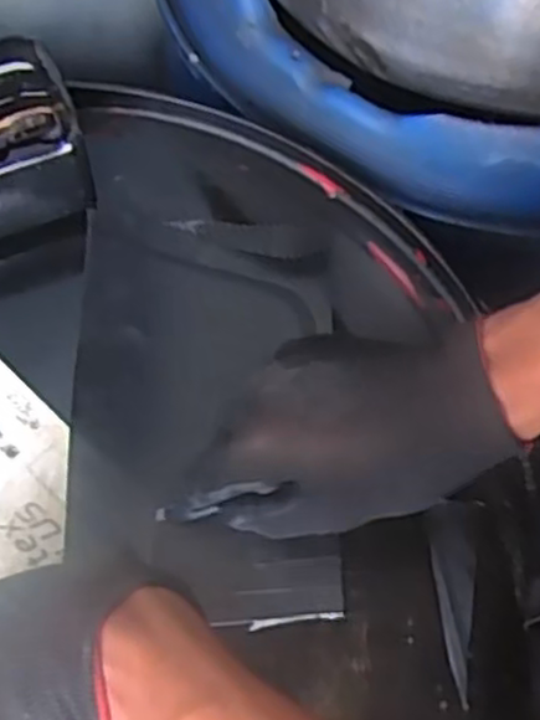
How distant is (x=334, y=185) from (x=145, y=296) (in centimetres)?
14.9

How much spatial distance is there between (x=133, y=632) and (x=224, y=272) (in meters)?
0.27

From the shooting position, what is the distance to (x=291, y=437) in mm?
387

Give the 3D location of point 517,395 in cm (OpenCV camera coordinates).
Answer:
(10.5, 1.5, 38.4)

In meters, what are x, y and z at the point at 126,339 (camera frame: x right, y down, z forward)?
(-0.082, -0.012, 0.516)

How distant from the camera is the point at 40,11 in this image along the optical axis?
2.551ft

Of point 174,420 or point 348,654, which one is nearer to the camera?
point 348,654

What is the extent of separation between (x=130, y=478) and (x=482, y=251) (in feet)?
0.88

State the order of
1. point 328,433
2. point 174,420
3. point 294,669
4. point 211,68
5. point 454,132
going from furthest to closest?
point 211,68, point 454,132, point 174,420, point 294,669, point 328,433

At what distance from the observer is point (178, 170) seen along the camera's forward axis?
58.4cm

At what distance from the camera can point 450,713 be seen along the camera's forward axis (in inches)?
17.67

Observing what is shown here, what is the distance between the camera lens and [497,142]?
1.851 feet

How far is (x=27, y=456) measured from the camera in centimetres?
49.7

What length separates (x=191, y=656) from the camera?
30.5cm

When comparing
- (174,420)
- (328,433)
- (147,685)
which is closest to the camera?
(147,685)

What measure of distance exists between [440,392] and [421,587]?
0.450 ft

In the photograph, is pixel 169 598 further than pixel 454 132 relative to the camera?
No

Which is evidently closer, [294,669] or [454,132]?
[294,669]

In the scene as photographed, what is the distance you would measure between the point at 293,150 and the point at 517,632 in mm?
323

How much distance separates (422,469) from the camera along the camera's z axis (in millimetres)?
402

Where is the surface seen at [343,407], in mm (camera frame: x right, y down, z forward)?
(32, 21, 391)

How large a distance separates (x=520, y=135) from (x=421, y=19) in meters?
0.11

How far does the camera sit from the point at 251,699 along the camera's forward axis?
286 mm
